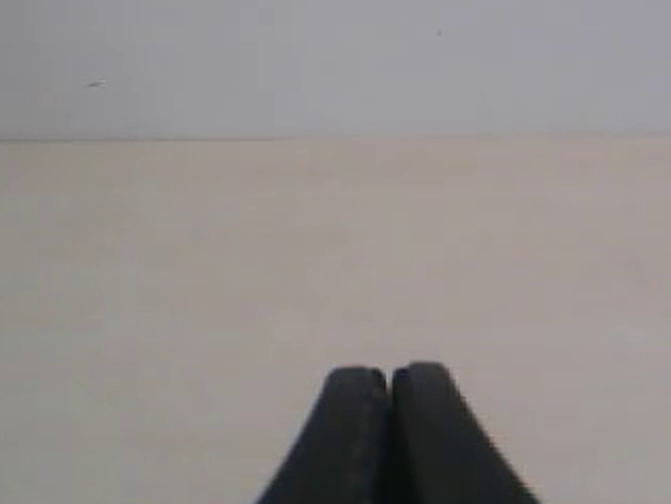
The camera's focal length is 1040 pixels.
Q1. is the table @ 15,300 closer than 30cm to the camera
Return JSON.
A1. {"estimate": false}

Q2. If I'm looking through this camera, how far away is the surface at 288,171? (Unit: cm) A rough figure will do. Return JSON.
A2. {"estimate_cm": 65}

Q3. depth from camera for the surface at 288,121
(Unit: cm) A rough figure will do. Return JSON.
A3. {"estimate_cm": 66}

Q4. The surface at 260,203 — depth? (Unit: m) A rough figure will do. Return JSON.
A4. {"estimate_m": 0.63}

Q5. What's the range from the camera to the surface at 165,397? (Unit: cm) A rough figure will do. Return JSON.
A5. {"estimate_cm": 52}

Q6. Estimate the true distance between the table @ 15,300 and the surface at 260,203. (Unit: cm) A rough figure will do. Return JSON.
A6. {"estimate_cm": 15}

